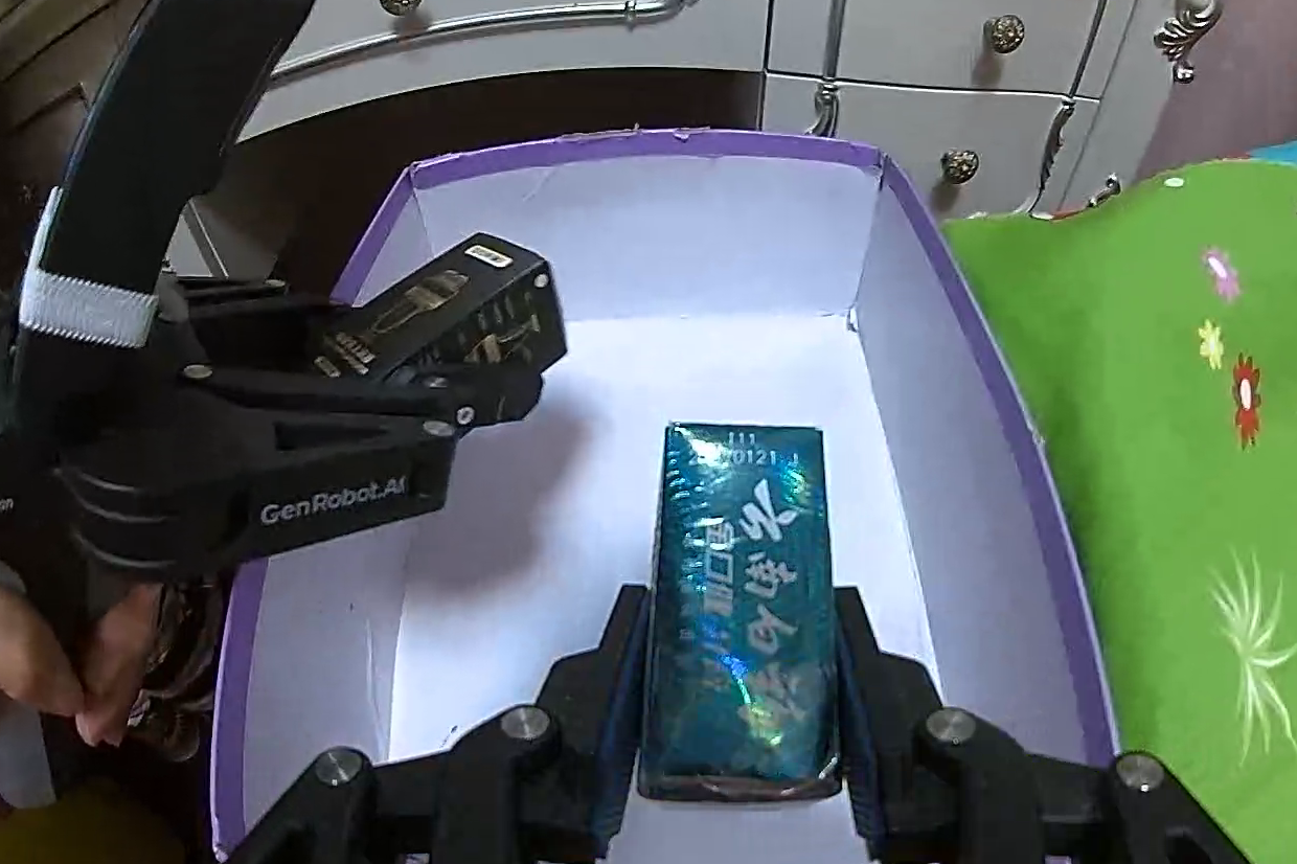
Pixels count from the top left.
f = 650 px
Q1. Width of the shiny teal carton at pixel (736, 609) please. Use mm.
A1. To grasp the shiny teal carton at pixel (736, 609), the gripper must open about 30 mm.

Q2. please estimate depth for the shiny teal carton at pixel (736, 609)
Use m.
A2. The z-distance from the camera to the shiny teal carton at pixel (736, 609) is 0.099 m.

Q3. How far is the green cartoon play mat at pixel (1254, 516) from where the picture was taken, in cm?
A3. The green cartoon play mat at pixel (1254, 516) appears at a camera distance of 17.4 cm.

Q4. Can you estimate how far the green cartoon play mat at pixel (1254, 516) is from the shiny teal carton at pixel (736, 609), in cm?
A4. The segment joining the shiny teal carton at pixel (736, 609) and the green cartoon play mat at pixel (1254, 516) has a length of 20.0 cm.

